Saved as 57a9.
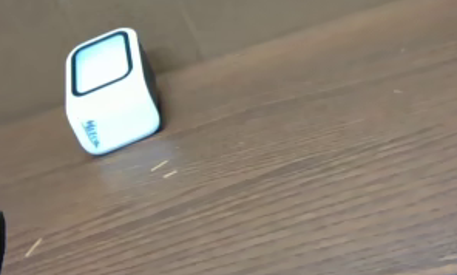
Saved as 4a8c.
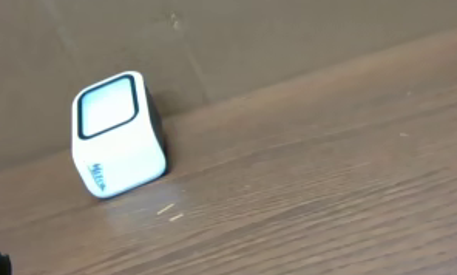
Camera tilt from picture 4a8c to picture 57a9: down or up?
down
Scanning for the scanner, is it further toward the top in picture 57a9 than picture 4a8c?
yes
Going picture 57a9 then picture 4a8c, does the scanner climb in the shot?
no
